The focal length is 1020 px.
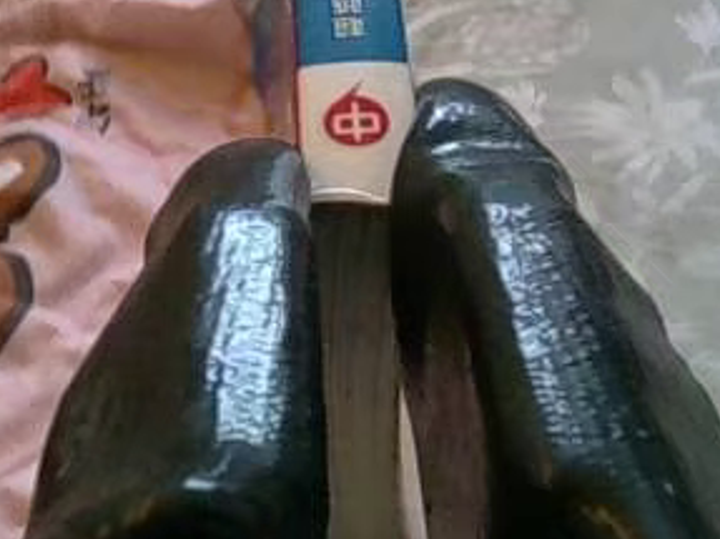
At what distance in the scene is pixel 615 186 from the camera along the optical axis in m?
0.577

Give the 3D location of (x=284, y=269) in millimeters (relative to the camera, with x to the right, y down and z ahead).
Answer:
(-5, 0, 68)

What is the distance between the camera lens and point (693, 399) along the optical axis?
0.215ft

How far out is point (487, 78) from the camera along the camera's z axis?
2.155 ft

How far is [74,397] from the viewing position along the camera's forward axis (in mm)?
67

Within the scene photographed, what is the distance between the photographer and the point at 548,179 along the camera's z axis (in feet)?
0.263

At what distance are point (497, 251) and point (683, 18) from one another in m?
0.657

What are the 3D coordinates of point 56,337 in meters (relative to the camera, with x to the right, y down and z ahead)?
(-0.160, 0.035, 0.525)

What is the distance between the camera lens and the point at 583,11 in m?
0.692

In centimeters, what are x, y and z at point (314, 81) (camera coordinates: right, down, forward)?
(-0.5, -2.0, 10.4)

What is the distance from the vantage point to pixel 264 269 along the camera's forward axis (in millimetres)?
67

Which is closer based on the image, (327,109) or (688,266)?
(327,109)

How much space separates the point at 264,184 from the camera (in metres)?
0.078

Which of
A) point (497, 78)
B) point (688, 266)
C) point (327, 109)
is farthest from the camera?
point (497, 78)

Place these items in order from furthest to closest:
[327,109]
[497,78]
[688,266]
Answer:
[497,78]
[688,266]
[327,109]

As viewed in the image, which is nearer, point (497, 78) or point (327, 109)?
point (327, 109)

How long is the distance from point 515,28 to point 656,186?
177 millimetres

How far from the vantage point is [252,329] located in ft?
0.206

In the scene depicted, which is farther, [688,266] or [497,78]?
[497,78]

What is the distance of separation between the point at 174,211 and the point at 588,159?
1.763 feet

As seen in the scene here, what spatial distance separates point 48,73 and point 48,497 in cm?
66.7

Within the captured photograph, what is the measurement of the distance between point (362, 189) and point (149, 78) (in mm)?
602

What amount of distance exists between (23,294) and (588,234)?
1.697ft
